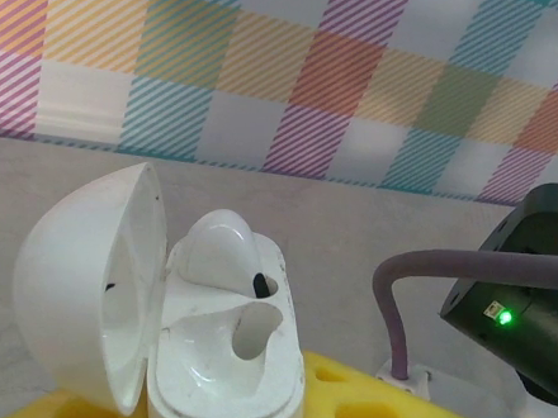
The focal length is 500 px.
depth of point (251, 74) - 527 mm
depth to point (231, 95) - 536 mm
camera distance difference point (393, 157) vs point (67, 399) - 602 mm
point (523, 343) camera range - 191 mm
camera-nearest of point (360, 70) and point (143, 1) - point (143, 1)
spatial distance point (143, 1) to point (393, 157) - 373 mm
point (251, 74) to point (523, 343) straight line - 404 mm
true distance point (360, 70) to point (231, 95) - 150 mm
